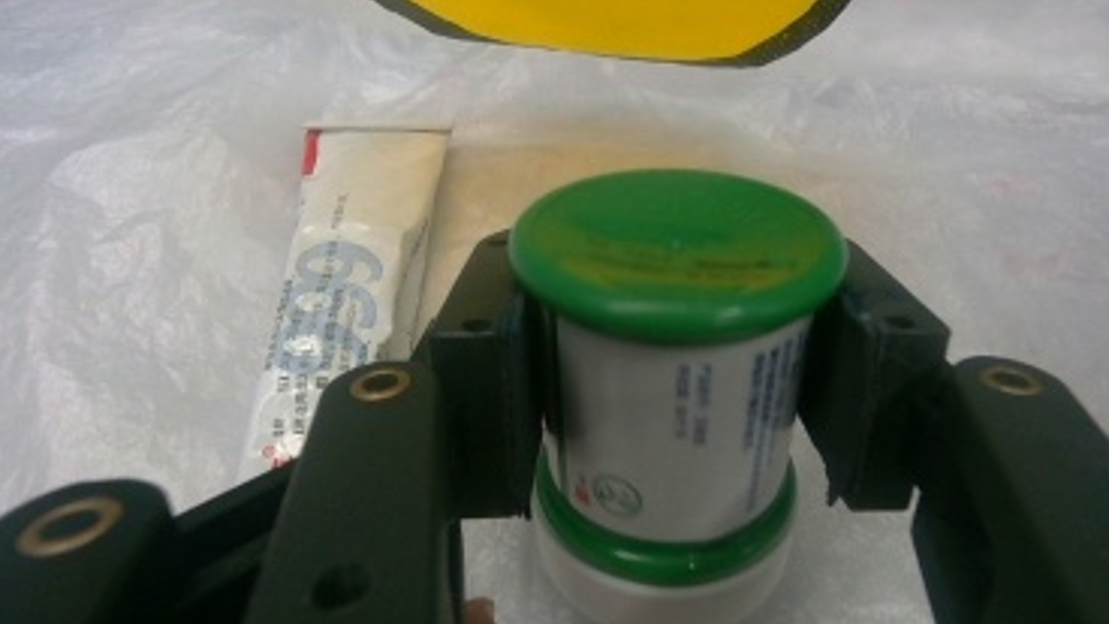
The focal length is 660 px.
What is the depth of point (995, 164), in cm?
16.6
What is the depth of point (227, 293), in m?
0.124
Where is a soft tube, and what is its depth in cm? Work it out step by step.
Pixel: (342, 281)
Edge pixels: (281, 291), (411, 318)
Apparent size = sqrt((411 - 281)^2 + (318 - 291)^2) = 133 px
Physical size ≈ 2.3 cm
Distance = focal length * physical size / apparent size = 660 * 2.3 / 133 = 11.4 cm
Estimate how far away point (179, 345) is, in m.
0.117
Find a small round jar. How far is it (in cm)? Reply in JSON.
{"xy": [673, 414], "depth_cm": 8.1}
